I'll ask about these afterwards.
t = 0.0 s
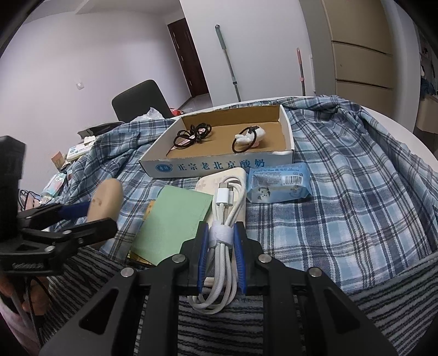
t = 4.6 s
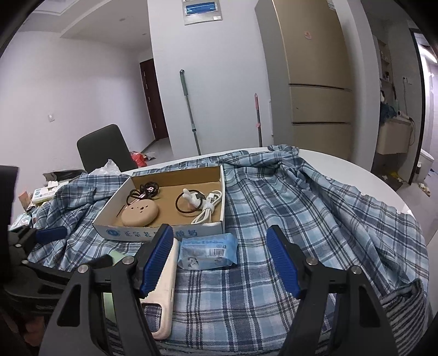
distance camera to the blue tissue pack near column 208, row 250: 191 mm
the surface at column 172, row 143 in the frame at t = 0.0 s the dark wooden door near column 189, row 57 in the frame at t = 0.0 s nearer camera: the surface at column 172, row 143 in the frame at t = 0.0 s
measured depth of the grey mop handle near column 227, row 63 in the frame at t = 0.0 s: 1127 mm
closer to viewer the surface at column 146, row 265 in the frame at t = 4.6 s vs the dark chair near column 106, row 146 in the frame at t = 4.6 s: the surface at column 146, row 265 in the frame at t = 4.6 s
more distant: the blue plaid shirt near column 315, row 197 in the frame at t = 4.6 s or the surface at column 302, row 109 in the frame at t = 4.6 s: the surface at column 302, row 109 in the frame at t = 4.6 s
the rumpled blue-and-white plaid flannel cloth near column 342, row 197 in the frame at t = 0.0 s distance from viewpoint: 162 mm
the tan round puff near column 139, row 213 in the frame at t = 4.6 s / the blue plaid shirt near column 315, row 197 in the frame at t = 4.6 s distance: 323 mm
